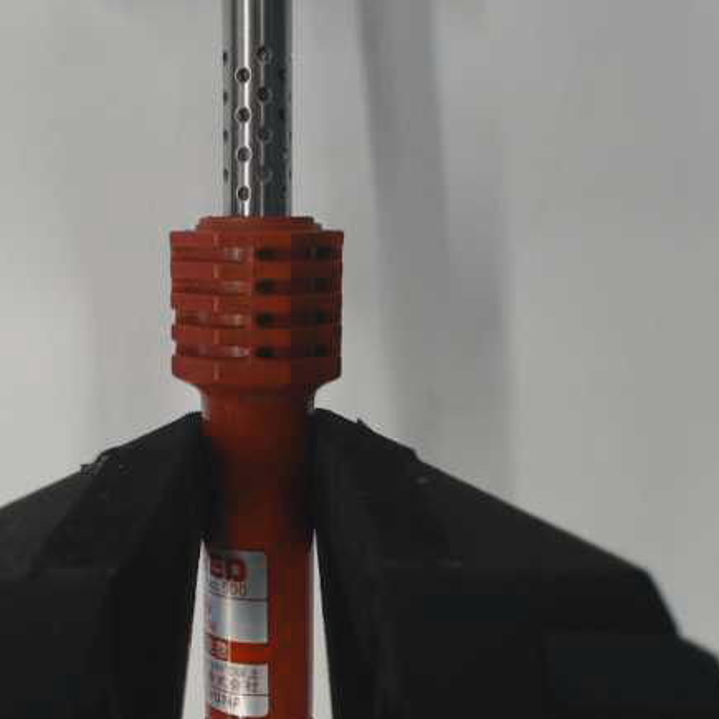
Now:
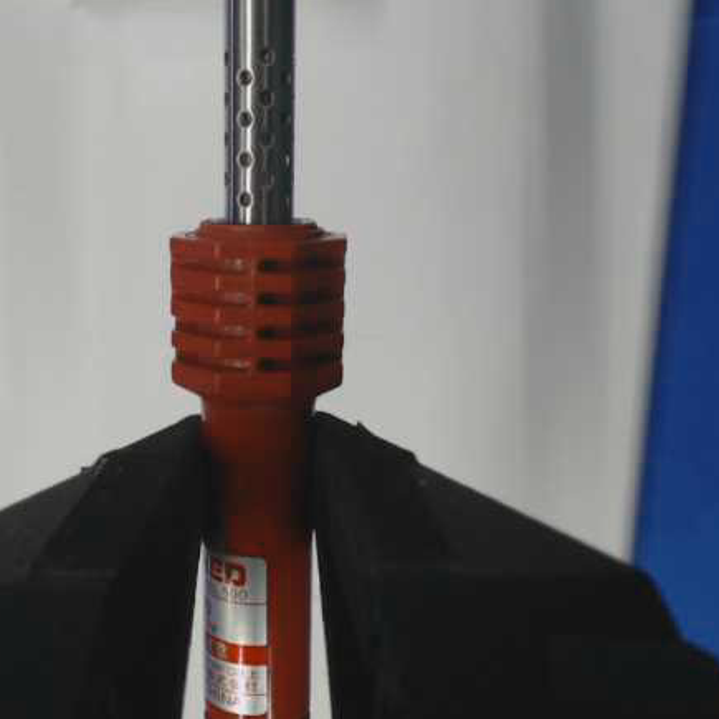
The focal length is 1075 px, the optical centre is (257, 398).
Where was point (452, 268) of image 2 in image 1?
[573, 316]
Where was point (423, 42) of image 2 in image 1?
[545, 17]
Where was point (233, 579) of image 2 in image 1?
moved
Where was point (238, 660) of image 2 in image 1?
moved
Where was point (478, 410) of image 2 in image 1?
[602, 495]
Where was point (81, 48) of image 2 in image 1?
[83, 32]
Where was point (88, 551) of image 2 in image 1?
on the gripper
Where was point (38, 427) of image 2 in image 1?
hidden
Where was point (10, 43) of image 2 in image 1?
out of view
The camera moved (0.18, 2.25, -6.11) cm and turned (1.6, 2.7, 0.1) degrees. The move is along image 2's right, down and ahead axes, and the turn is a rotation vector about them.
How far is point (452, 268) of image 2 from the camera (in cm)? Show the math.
Match in image 1: (573, 316)
Lens distortion: small
Without the rotation = (573, 316) rotated by (-1.6, -2.7, -0.1) degrees = (518, 346)
Disparity in y = 346 − 268 = 78 px
Pixels from centre = 346 − 398 = -52 px
Depth = (focal length × move down − pixels from centre × move ahead) ÷ disparity = (1075 × 2.25 − (-52) × (-6.11)) ÷ 78 = (2418.75 − 317.72) ÷ 78 = 2101.03 ÷ 78 = 26.9 cm
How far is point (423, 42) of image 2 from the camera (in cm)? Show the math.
Match in image 1: (545, 17)
Lens distortion: small
Without the rotation = (545, 17) rotated by (-1.6, -2.7, -0.1) degrees = (488, 54)
Disparity in x = 488 − 423 = 65 px
Pixels from centre = 488 − 257 = 231 px
Depth = (focal length × move right − pixels from centre × move ahead) ÷ disparity = (1075 × 0.18 − 231 × (-6.11)) ÷ 65 = (193.5 − (-1411.41)) ÷ 65 = 1604.91 ÷ 65 = 24.7 cm
